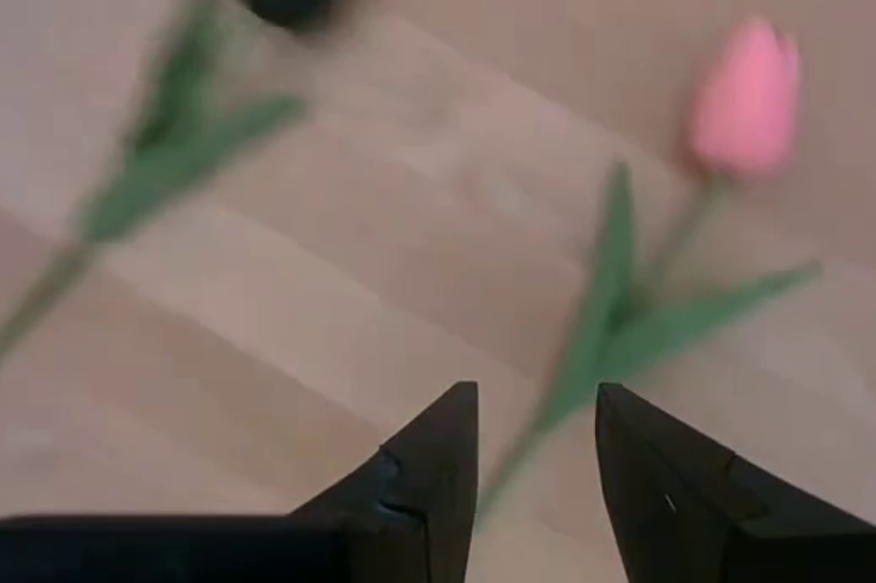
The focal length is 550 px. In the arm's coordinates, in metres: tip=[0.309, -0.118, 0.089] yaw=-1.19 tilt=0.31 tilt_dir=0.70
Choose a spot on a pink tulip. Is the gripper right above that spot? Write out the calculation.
Pink tulip: pixel (744, 105)
Spot straight below the gripper: (544, 340)
Gap right in the picture ~ 0.062 m
Gap up in the picture ~ 0.076 m
Picture right, in the arm's axes = (cos(yaw), sin(yaw)) = (cos(-1.19), sin(-1.19)) = (0.372, -0.928)
Picture up, in the arm's axes = (-sin(yaw), cos(yaw)) = (0.928, 0.372)
Move = gap right * picture right + gap up * picture up = 0.062 * (0.372, -0.928) + 0.076 * (0.928, 0.372) = (0.094, -0.029) m
New position = tip + move = (0.309, -0.118) + (0.094, -0.029) = (0.403, -0.147) m
Distance to move = sqrt(0.094**2 + (-0.029)**2) = 0.098 m
Lined up (within 0.02 m)? 0.098 >= 0.02, so no
